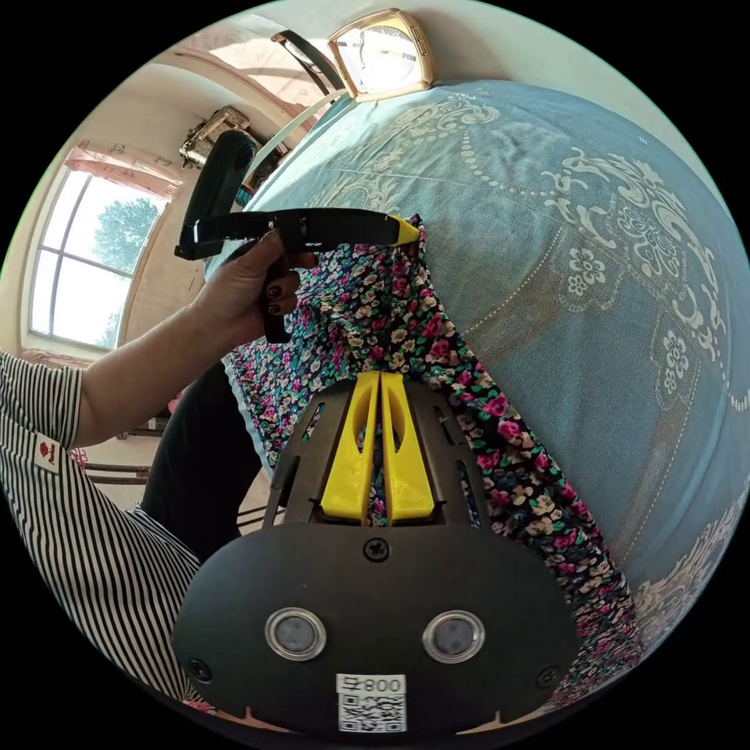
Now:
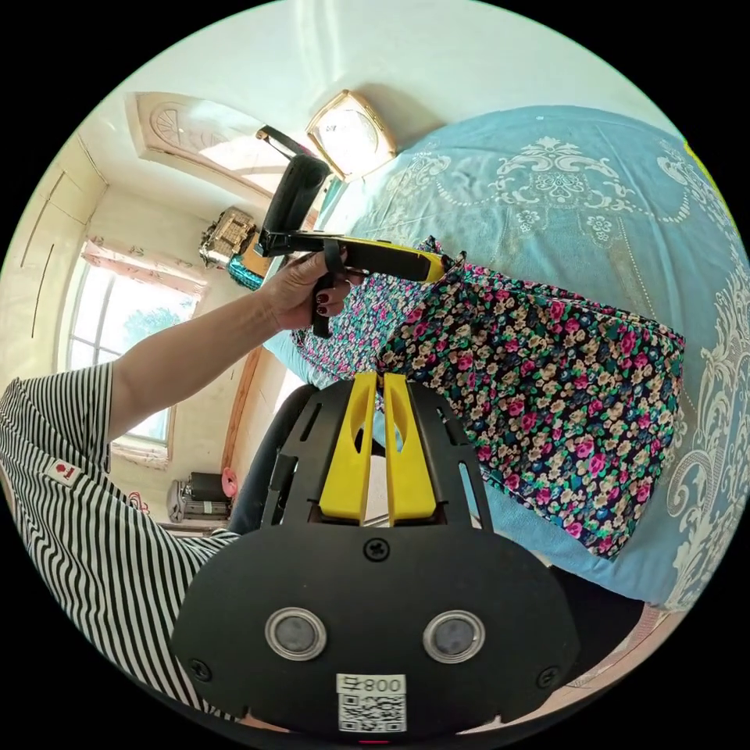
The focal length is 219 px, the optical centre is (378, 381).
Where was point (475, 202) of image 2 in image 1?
[511, 189]
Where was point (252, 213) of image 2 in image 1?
[249, 114]
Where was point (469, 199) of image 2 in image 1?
[504, 179]
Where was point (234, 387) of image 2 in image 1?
[191, 298]
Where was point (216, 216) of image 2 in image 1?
[209, 113]
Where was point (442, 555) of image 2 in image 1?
on the gripper
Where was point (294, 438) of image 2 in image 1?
on the gripper
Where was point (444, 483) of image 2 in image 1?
on the gripper
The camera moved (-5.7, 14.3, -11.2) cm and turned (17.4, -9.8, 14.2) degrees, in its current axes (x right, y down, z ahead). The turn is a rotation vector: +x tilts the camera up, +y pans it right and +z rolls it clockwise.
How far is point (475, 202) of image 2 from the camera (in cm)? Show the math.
In image 1: (511, 189)
Lens distortion: too large to triangulate
Estimated depth ≈ 30.0 cm
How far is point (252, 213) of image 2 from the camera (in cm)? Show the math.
In image 1: (249, 114)
Lens distortion: too large to triangulate
Estimated depth ≈ 147.4 cm
